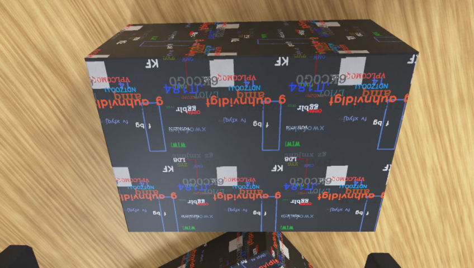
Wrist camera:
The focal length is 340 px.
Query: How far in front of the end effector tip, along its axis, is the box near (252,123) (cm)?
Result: 5.9 cm.
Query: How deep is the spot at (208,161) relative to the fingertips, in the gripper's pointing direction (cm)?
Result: 6.0 cm.
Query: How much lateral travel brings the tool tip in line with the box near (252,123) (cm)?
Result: Right by 1.9 cm.
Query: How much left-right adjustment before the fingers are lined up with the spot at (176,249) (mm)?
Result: Left by 40 mm.
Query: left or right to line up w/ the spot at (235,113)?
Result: Right.
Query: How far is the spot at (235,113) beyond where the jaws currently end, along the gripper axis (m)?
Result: 0.059 m.
